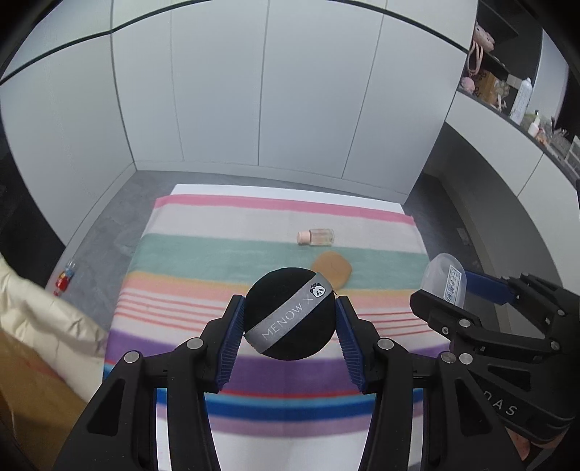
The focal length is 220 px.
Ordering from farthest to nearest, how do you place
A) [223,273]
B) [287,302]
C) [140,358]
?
[223,273] > [287,302] > [140,358]

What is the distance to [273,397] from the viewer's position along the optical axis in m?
0.231

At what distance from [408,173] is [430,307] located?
1208 millimetres

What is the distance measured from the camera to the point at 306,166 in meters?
1.151

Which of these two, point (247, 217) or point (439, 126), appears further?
point (439, 126)

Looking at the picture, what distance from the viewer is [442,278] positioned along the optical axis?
130mm

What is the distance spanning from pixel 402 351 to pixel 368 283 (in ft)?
0.967

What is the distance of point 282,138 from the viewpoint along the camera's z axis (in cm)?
103.1

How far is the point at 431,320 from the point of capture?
107 millimetres

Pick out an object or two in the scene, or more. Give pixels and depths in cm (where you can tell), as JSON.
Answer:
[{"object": "striped towel", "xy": [217, 253], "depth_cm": 35.6}, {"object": "small clear bottle", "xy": [316, 237]}, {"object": "round black powder puff", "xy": [290, 313], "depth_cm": 11.1}, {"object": "small red bottle", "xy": [64, 279]}, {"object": "cream cushion", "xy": [39, 326]}, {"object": "tan sponge", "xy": [334, 268], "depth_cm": 34.8}]

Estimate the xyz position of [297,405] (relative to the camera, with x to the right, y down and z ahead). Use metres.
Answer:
(0.012, 0.202, 0.226)

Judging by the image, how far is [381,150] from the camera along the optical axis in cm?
100.4

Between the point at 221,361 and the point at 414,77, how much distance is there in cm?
114.6

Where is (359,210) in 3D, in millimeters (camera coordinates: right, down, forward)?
(153, -74, 458)

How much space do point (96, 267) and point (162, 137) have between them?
0.810 metres

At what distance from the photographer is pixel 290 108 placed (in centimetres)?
90.1

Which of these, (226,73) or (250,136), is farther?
(250,136)

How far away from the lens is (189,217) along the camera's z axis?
1.304 ft
